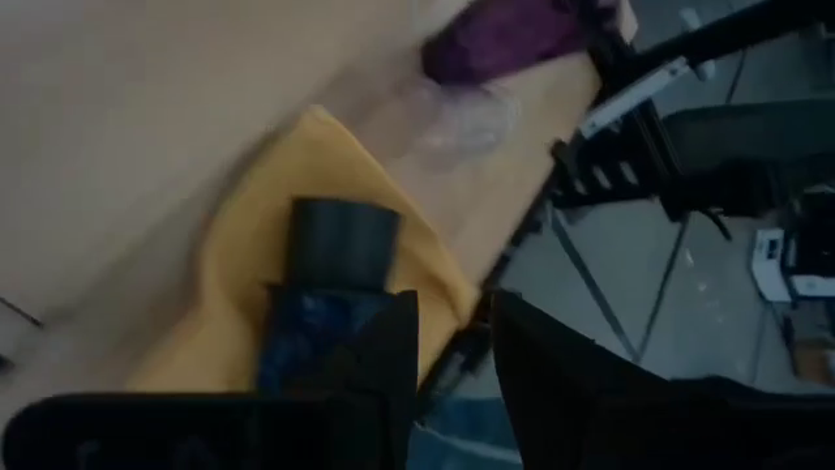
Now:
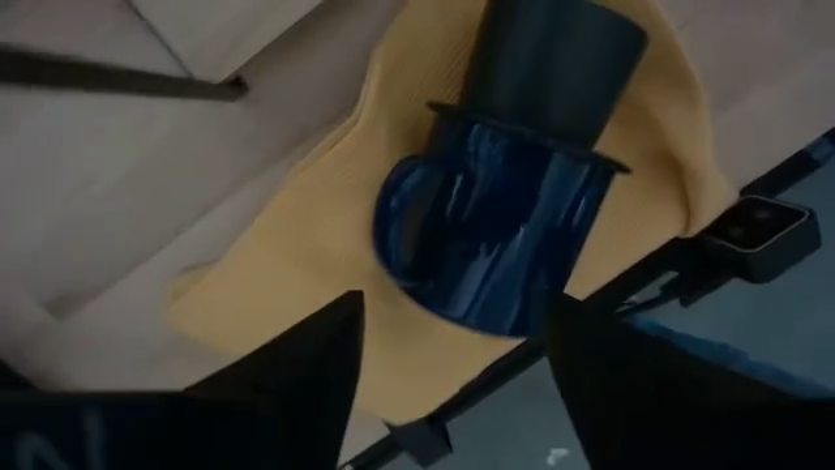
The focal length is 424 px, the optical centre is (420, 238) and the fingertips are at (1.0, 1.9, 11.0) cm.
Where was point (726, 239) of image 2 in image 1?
[483, 322]
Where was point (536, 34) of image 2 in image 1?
[338, 226]
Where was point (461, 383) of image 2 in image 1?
out of view
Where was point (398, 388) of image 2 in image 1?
out of view
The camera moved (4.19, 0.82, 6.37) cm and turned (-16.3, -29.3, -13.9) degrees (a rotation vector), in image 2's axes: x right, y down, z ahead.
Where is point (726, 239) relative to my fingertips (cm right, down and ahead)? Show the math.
Same point in image 1: (483, 322)
Lens distortion: small, but the shift is too small to rely on once the turn is undone
Depth by eye ≈ 28.1 cm
Right of the camera ≈ 20.5 cm
Down from the camera ≈ 0.1 cm
Offset = (right, down, depth) - fingertips = (20.5, 0.1, 28.1) - (1.0, 1.9, 11.0) = (19.5, -1.8, 17.1) cm
Between the fingers? no
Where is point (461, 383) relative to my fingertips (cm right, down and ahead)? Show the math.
Same point in image 1: out of view, so can't triangulate
Depth by eye ≈ 30.1 cm
Right of the camera = (x - centre x) * depth / focal length = (461 - 420) * 30.1 / 424 = 2.9 cm
Down from the camera = (y - centre y) * depth / focal length = (383 - 238) * 30.1 / 424 = 10.3 cm
Offset = (right, down, depth) - fingertips = (2.9, 10.3, 30.1) - (1.0, 1.9, 11.0) = (1.9, 8.4, 19.1) cm
Between the fingers? no
